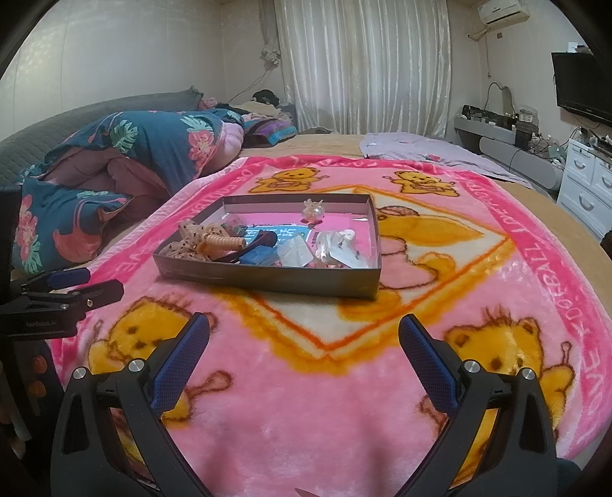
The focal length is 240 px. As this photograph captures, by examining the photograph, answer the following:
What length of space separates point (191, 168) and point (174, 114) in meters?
0.21

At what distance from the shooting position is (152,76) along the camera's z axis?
1.28m

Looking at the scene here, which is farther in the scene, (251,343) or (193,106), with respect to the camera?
(193,106)

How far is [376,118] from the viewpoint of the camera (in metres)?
2.35

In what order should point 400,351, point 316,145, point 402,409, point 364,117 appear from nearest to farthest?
point 402,409 → point 400,351 → point 316,145 → point 364,117

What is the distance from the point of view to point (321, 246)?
11.24 inches

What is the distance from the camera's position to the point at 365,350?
0.19 meters

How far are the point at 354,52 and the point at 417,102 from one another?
936 millimetres

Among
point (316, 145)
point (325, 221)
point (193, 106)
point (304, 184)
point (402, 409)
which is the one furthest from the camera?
point (193, 106)

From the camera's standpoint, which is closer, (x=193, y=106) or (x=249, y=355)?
(x=249, y=355)

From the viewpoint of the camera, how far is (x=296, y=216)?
1.434ft

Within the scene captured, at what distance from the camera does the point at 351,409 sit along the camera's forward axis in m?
0.14

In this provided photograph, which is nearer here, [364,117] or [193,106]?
[193,106]

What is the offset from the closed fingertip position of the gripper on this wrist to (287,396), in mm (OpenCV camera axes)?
(-13, 76, 27)

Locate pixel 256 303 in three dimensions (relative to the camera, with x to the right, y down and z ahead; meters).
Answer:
(-0.052, 0.058, 0.253)

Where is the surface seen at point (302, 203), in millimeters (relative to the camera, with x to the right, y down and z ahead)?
(-2, -91, 442)

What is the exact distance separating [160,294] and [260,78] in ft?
9.89

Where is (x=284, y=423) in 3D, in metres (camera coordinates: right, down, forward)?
(-0.014, 0.126, 0.139)

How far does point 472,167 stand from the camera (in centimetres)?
70.3

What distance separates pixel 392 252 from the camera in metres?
0.32

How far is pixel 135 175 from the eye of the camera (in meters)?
0.53

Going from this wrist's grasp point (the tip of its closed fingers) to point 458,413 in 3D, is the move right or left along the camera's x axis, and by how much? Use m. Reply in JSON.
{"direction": "right", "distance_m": 0.042}

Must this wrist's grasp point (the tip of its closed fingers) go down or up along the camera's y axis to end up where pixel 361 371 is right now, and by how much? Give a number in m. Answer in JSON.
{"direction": "down", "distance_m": 0.062}

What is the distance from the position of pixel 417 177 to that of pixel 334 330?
58.2 centimetres

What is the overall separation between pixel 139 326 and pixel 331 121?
2.85 meters

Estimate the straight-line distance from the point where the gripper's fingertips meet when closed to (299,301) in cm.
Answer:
12.4

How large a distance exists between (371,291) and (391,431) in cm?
14.6
